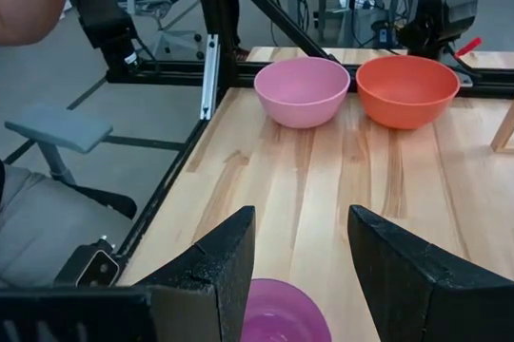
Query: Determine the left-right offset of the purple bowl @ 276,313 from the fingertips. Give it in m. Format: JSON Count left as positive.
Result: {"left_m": 0.012}
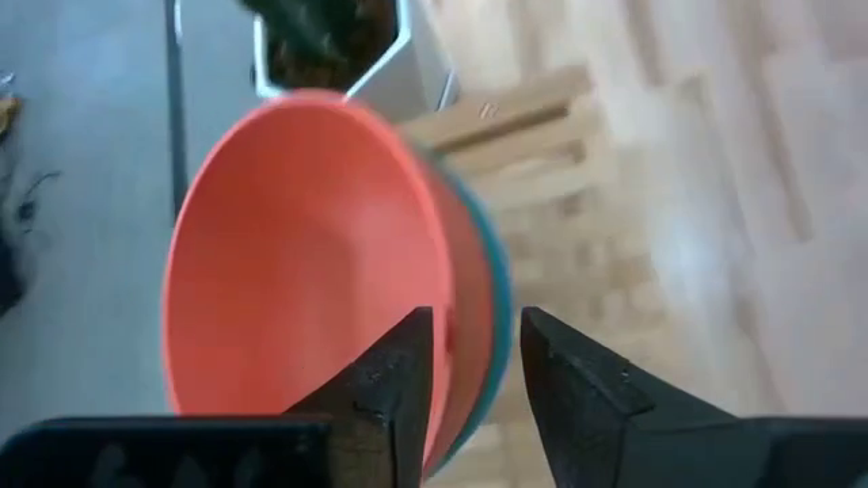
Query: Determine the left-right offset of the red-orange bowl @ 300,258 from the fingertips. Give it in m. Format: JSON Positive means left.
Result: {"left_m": 0.078}
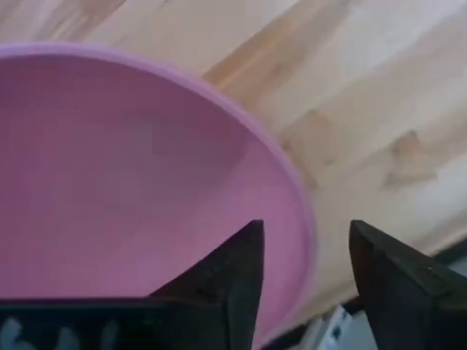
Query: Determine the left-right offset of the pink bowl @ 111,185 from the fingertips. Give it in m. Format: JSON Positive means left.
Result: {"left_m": 0.098}
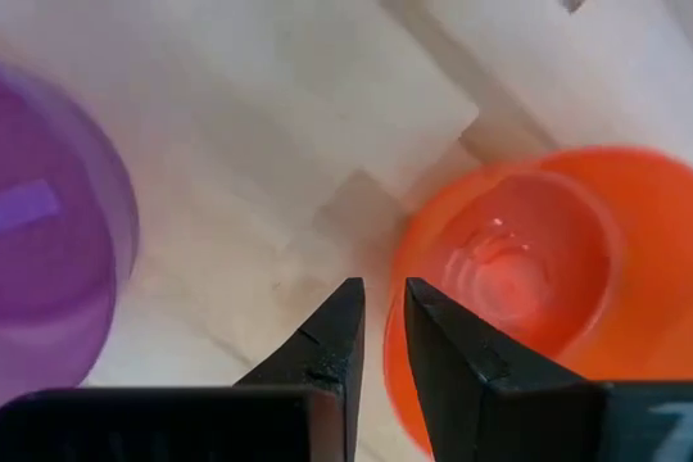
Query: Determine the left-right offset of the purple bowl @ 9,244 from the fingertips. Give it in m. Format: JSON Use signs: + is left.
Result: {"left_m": 0.132}
